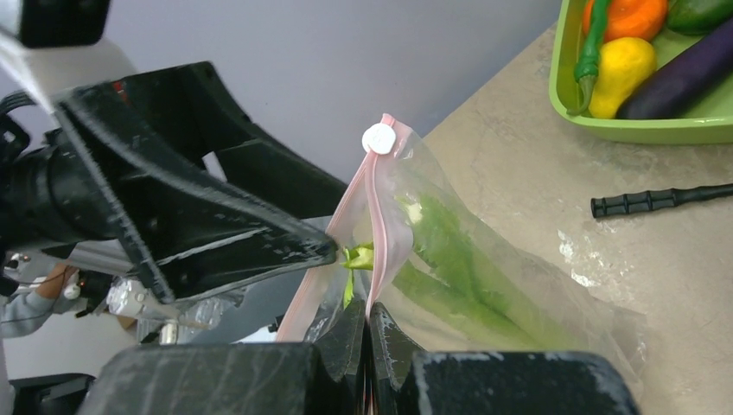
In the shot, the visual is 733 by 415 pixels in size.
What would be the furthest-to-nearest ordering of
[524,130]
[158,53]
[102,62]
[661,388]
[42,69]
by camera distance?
[524,130] → [158,53] → [661,388] → [102,62] → [42,69]

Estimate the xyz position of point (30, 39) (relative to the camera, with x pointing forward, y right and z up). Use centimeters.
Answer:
(15.2, -14.0, 7.1)

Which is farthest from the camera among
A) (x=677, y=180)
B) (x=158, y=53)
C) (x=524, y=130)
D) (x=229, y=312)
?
(x=229, y=312)

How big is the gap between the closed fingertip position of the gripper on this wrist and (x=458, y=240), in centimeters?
6.8

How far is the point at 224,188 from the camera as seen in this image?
163 millimetres

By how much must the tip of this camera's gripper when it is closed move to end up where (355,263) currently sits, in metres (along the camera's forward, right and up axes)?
(0.039, -0.006, 0.011)

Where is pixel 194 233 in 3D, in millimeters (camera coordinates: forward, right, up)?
(174, -83, -10)

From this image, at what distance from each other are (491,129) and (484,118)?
0.03 metres

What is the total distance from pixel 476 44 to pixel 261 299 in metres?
0.60

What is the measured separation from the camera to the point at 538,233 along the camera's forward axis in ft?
1.48

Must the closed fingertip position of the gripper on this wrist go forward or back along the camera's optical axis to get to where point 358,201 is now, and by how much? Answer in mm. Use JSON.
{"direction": "forward", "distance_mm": 47}

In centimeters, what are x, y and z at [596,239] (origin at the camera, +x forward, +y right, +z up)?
(40.7, 24.5, -3.0)

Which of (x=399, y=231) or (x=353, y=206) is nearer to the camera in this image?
(x=399, y=231)

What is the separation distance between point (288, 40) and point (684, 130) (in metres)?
0.44

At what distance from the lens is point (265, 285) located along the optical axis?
2.464ft

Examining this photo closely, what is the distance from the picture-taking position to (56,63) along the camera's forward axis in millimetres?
160

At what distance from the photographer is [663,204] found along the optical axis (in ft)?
1.22

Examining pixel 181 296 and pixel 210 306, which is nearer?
pixel 181 296

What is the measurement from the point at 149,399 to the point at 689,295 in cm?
44.3

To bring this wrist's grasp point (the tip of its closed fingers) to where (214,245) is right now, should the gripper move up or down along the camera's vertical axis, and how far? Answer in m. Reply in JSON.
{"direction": "up", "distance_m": 0.020}

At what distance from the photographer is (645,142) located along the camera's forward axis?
1.276 ft

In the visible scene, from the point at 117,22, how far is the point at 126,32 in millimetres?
13

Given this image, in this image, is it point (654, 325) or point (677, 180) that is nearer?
point (654, 325)

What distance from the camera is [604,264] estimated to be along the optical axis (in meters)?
0.39

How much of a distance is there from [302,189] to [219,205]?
0.06 meters

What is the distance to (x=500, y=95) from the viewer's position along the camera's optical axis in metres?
0.56

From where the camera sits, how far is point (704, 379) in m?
0.32
